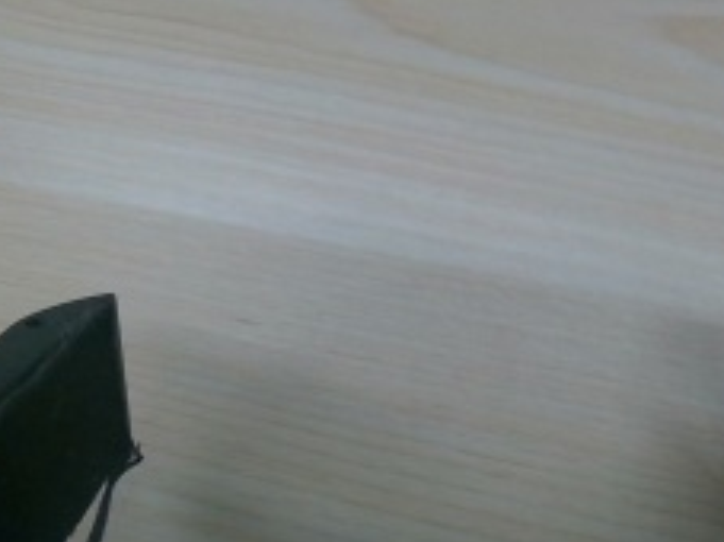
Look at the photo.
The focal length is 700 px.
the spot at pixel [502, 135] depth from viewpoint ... 134 mm
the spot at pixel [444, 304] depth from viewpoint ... 119 mm
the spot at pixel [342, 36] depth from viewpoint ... 150 mm
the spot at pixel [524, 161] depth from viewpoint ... 131 mm
